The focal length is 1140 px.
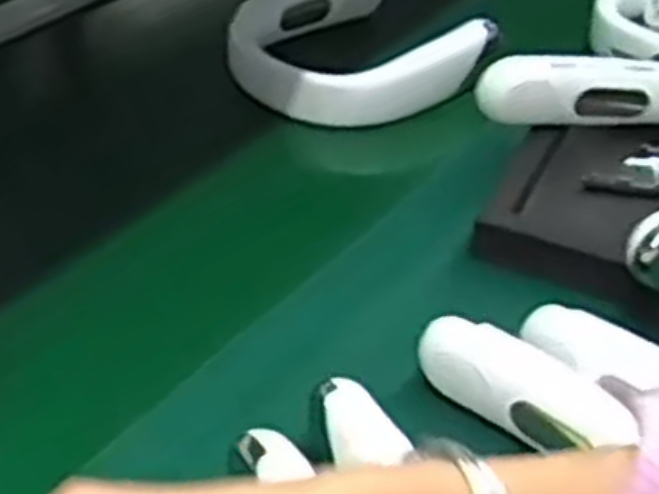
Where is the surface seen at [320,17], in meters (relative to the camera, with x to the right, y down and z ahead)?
(-0.009, -0.208, 1.043)

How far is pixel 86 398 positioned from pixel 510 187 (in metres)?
0.367

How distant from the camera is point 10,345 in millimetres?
886

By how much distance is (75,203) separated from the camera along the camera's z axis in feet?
6.603

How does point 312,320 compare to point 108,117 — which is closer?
point 312,320

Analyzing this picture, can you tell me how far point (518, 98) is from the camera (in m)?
0.810

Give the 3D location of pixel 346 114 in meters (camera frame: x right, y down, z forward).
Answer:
(0.014, -0.107, 0.921)

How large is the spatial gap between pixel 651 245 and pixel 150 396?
16.06 inches

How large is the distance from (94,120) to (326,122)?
43.77 inches

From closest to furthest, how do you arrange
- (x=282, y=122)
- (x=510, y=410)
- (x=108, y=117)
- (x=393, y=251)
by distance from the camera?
(x=510, y=410), (x=393, y=251), (x=282, y=122), (x=108, y=117)

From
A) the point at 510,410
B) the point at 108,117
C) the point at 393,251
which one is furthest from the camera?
the point at 108,117

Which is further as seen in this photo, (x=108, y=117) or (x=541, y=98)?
(x=108, y=117)

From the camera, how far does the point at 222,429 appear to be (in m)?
0.887

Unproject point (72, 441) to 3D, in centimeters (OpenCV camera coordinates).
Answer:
(-20.0, 15.2, 88.3)

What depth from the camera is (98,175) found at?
1.989m

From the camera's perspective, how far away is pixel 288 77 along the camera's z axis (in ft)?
3.051

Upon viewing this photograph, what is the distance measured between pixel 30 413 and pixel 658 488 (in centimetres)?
61.2

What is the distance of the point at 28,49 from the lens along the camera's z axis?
1.888 metres

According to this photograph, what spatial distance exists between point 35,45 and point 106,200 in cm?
28.9

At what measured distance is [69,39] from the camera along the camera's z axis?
6.205 ft

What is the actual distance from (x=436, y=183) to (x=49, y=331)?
32.8 centimetres

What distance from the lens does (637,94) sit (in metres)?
0.866
